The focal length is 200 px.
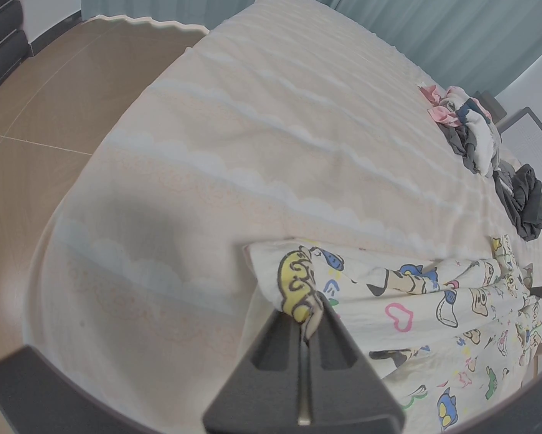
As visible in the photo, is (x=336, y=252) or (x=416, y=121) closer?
(x=336, y=252)

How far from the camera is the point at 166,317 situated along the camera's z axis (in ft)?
0.318

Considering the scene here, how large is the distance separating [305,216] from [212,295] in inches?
3.24

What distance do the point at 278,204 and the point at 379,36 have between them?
4.785 ft

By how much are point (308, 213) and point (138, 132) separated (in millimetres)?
147

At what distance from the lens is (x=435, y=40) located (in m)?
0.706

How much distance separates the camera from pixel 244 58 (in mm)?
211

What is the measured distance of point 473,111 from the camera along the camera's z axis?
0.308 meters

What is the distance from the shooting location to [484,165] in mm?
326

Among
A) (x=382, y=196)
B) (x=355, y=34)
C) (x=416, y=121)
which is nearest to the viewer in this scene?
(x=382, y=196)

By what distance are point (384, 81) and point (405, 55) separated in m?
1.151

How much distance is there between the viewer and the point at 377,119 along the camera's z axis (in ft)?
0.812

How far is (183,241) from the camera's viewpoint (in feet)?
0.380

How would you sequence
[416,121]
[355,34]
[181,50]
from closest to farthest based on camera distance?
[416,121], [355,34], [181,50]

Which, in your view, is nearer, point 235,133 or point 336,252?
point 336,252

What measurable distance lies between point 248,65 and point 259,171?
0.162m

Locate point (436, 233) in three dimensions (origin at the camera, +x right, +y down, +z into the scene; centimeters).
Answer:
(19.4, 2.6, 19.0)

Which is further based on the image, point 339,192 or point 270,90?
point 270,90

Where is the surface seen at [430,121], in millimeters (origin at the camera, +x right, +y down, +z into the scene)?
(378, -220, 347)

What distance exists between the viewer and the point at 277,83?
0.205 metres

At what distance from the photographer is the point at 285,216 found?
14.3 cm

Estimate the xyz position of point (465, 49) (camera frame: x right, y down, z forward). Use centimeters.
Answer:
(133.4, -114.8, 66.9)
